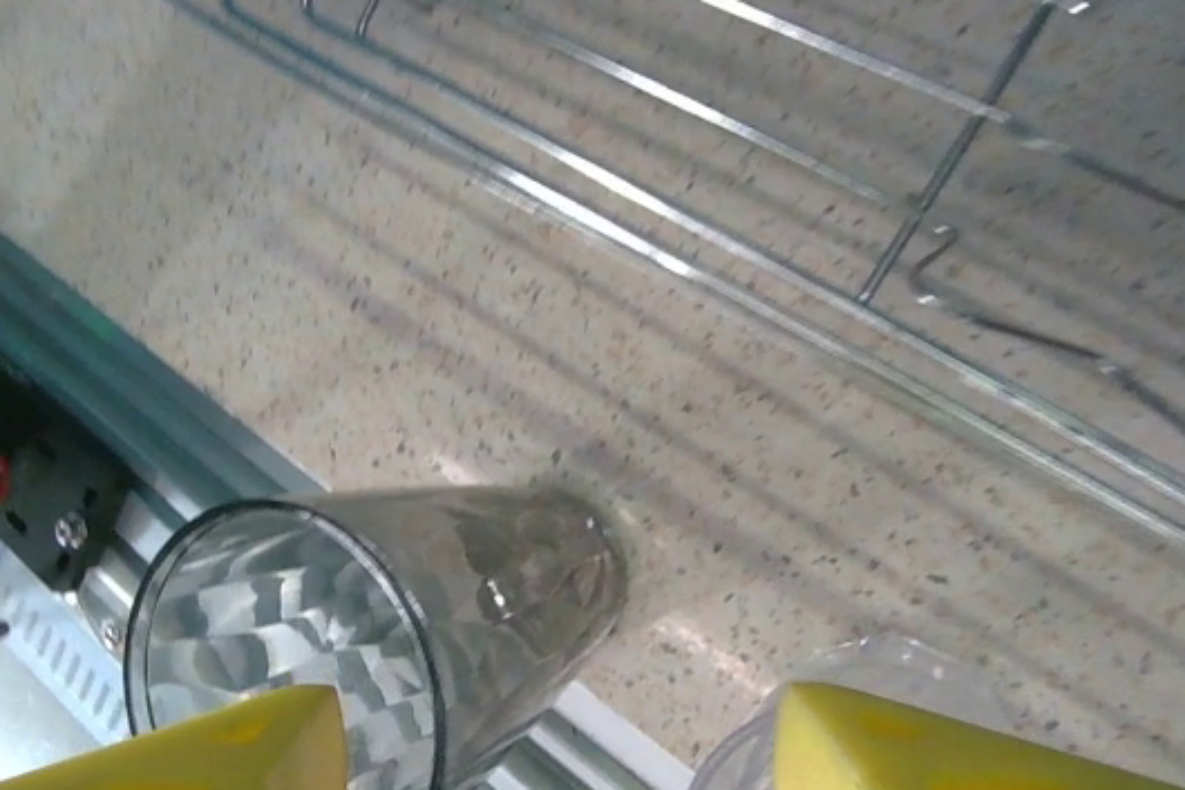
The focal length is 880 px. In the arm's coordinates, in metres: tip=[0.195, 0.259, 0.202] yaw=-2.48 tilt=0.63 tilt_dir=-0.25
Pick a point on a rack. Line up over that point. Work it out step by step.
Rack: pixel (797, 79)
Spot straight below the gripper: (806, 528)
Gap right in the image ≈ -0.001 m
Gap up in the image ≈ 0.136 m
Image right, in the arm's axes = (cos(yaw), sin(yaw)) = (cos(-2.48), sin(-2.48)) = (-0.789, -0.614)
Image up, in the arm's axes = (-sin(yaw), cos(yaw)) = (0.614, -0.789)
Move = gap right · image right + gap up · image up = -0.001 · (-0.789, -0.614) + 0.136 · (0.614, -0.789) = (0.084, -0.107) m
Goal = tip + move = (0.195, 0.259) + (0.084, -0.107) = (0.279, 0.152) m
Length of the move = √(0.084² + (-0.107)²) = 0.136 m
Lined up to begin with (within 0.02 m)? 0.136 ≥ 0.02, so no
